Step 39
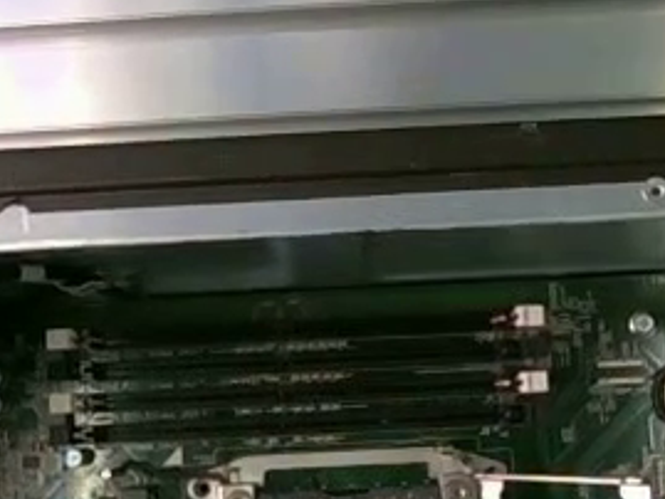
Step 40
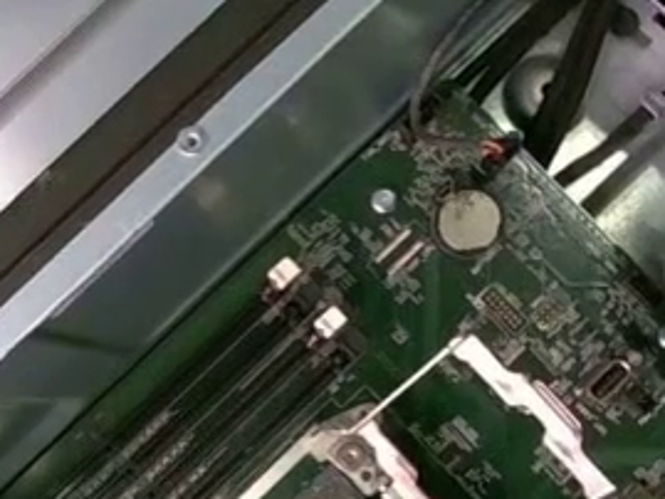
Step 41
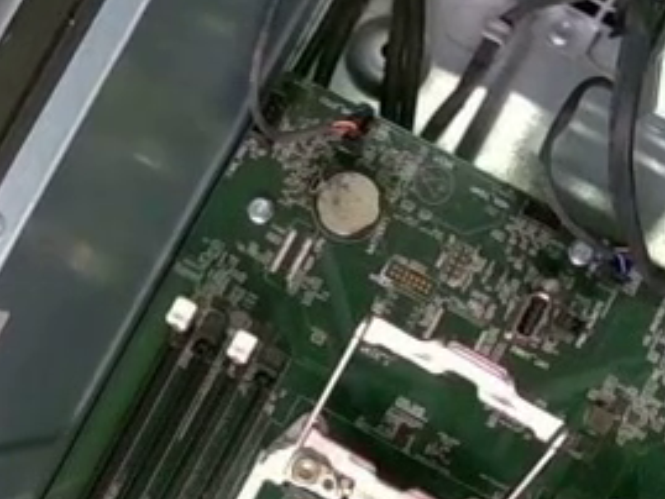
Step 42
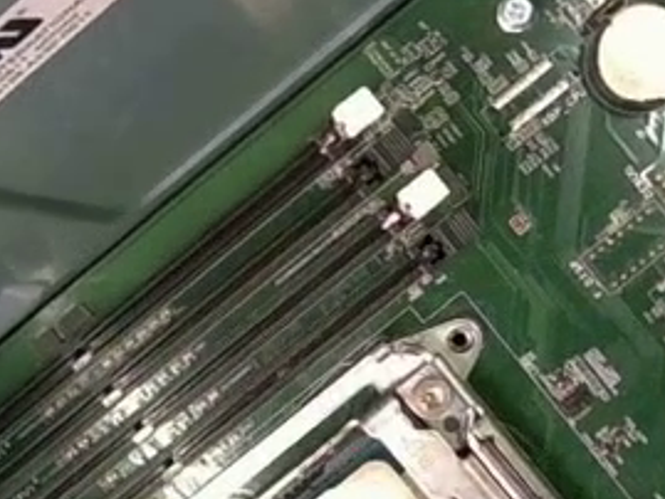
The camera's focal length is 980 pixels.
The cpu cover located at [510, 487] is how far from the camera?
The depth is 20.3 cm.
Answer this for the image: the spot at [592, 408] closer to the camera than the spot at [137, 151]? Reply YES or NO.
NO.
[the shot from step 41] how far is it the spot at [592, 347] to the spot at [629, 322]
Looks like 1.4 cm.
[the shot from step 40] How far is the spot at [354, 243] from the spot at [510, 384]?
Looks like 7.9 cm.
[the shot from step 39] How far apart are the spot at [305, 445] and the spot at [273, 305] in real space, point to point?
Straight line: 4.7 cm.
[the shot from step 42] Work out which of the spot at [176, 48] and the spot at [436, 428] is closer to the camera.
Going with the spot at [176, 48].
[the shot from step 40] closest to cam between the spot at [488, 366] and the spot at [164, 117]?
The spot at [164, 117] sits closer.
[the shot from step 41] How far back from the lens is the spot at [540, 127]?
Roughly 32.6 cm from the viewpoint.
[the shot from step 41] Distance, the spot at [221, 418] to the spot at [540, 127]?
Looks like 14.1 cm.
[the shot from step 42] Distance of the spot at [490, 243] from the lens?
Maybe 21.0 cm.
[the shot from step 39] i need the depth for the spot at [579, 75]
Roughly 34.3 cm.
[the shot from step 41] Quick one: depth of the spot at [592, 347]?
It's roughly 30.2 cm from the lens.
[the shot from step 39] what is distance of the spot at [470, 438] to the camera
Maybe 31.4 cm.
